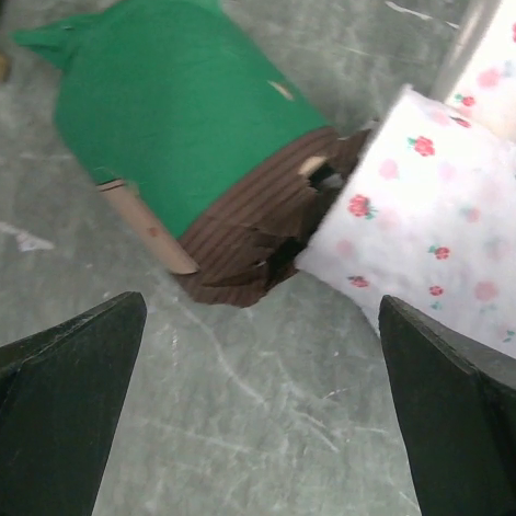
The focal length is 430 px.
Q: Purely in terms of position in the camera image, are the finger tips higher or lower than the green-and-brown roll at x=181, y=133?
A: lower
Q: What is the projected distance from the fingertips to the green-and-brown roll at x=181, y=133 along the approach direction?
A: 7.9 centimetres
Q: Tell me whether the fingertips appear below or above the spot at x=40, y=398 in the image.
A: above
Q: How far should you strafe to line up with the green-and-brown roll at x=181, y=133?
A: left: 4.5 centimetres
